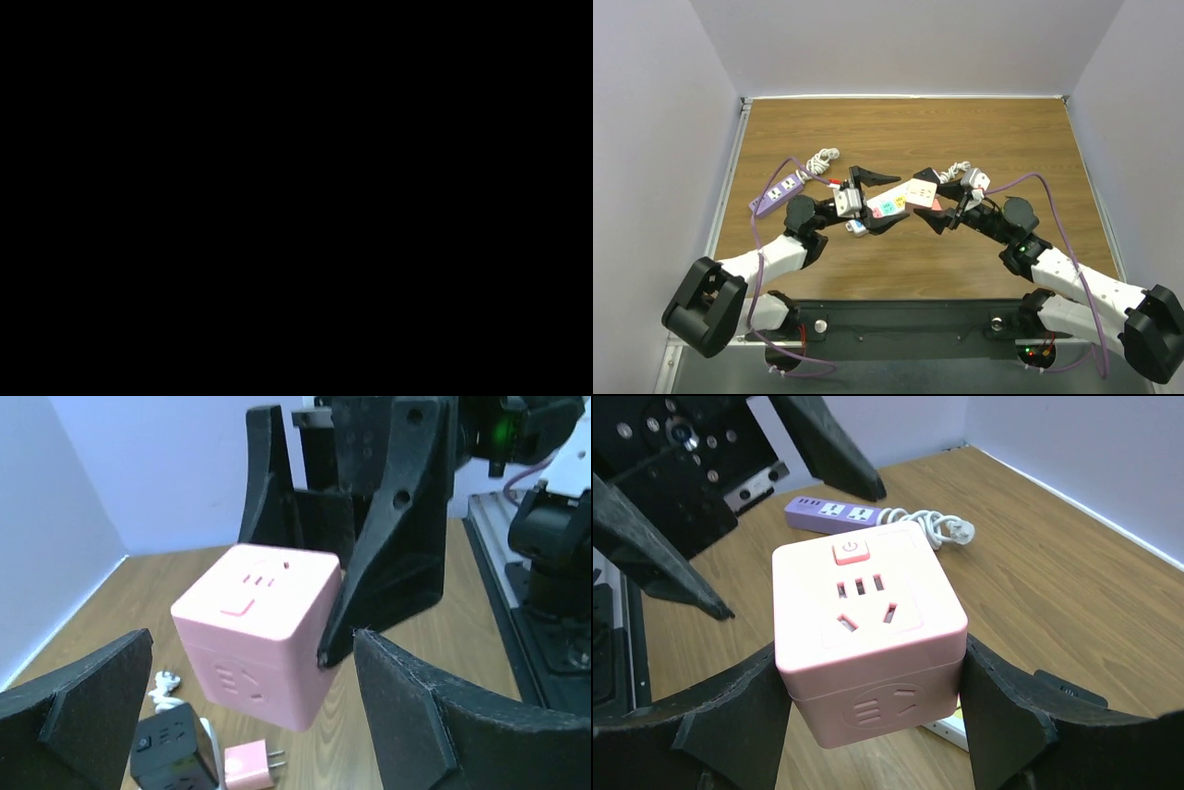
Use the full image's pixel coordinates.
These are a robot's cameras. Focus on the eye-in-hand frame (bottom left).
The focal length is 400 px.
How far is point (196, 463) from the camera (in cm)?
78.1
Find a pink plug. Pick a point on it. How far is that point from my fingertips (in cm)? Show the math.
Where the fingertips would meet: at (252, 636), depth ~ 14.9 cm
Pink plug: at (250, 768), depth ~ 36.5 cm
Ahead = object depth - fingertip depth = 36.5 - 14.9 = 21.6 cm
Right of the fingertips ~ -1.0 cm
Down from the fingertips ~ 14.5 cm
Distance = sqrt(ahead**2 + right**2 + down**2) = sqrt(21.6**2 + (-1.0)**2 + 14.5**2) = 26.0 cm
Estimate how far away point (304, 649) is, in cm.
15.8
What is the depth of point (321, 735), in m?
0.402
